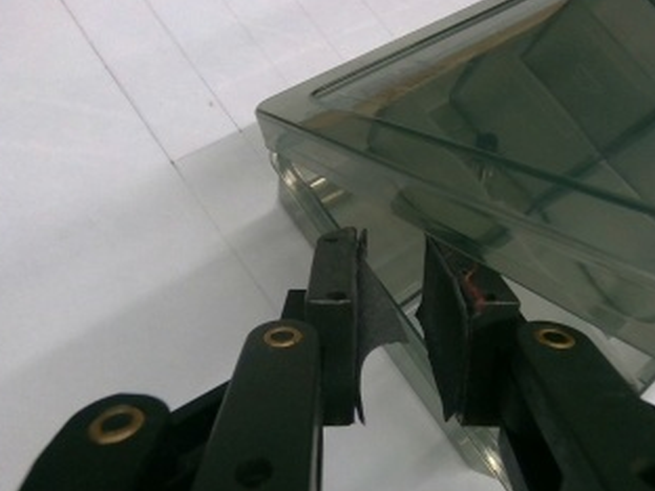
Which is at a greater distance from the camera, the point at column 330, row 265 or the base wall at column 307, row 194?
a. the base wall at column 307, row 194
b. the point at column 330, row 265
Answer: a
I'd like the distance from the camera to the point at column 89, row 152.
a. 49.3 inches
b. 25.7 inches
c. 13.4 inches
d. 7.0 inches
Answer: d
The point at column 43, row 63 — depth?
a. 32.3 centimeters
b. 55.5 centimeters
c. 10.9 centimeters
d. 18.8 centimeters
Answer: d
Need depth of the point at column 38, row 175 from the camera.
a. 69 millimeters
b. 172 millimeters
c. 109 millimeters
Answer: b
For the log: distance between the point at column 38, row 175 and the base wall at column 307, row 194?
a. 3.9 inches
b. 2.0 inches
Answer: a
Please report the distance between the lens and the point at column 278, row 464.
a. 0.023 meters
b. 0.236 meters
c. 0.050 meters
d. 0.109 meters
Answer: c
